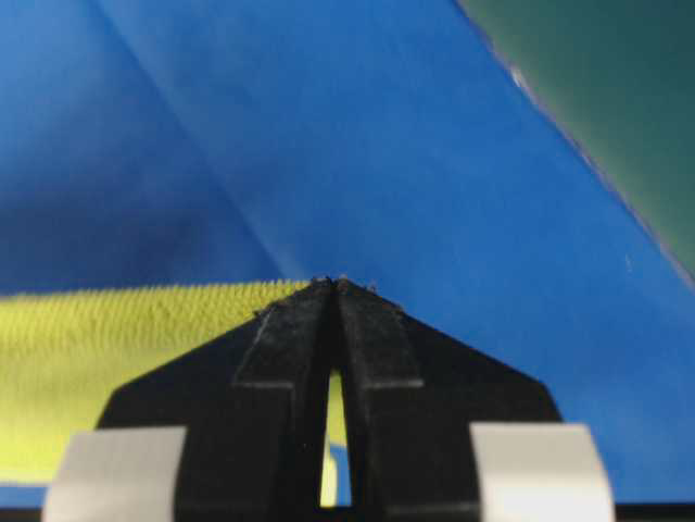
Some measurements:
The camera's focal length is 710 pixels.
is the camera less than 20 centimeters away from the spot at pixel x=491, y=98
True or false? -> false
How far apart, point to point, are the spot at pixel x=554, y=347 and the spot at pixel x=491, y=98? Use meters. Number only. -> 0.135
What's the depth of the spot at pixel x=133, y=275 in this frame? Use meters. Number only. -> 0.334
